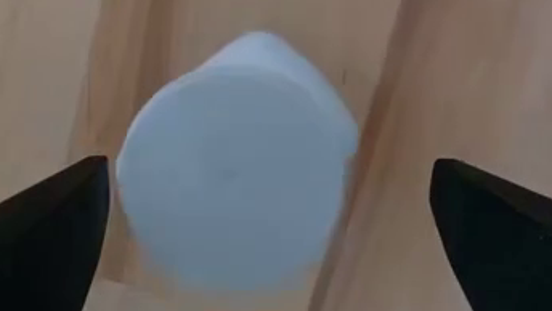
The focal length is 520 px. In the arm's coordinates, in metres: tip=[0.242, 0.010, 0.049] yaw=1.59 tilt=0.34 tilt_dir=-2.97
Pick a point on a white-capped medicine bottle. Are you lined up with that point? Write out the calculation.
White-capped medicine bottle: pixel (236, 164)
Spot straight below the gripper: (281, 186)
Offset right in the picture ≈ -0.009 m
Offset up in the picture ≈ 0.008 m
Picture right, in the arm's axes = (cos(yaw), sin(yaw)) = (cos(1.59), sin(1.59)) = (-0.019, 1.000)
Picture up, in the arm's axes = (-sin(yaw), cos(yaw)) = (-1.000, -0.019)
Move = offset right × picture right + offset up × picture up = -0.009 × (-0.019, 1.000) + 0.008 × (-1.000, -0.019) = (-0.008, -0.009) m
New position = tip + move = (0.242, 0.010) + (-0.008, -0.009) = (0.234, 0.001) m
Length of the move = √((-0.008)² + (-0.009)²) = 0.012 m
Lined up (within 0.02 m)? 0.012 < 0.02, so yes
